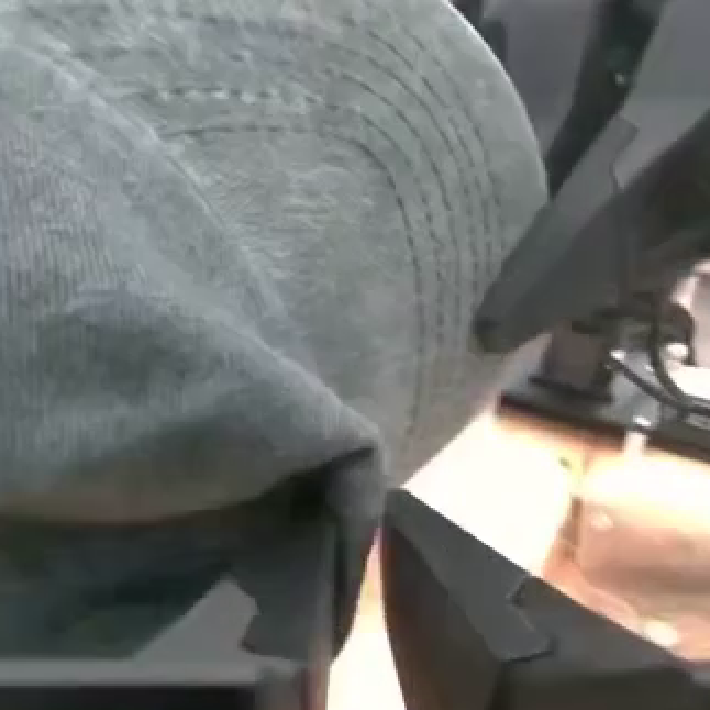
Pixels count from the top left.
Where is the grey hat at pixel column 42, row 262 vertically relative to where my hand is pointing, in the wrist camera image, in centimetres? up by 4.3
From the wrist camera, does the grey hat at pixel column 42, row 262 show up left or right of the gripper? left
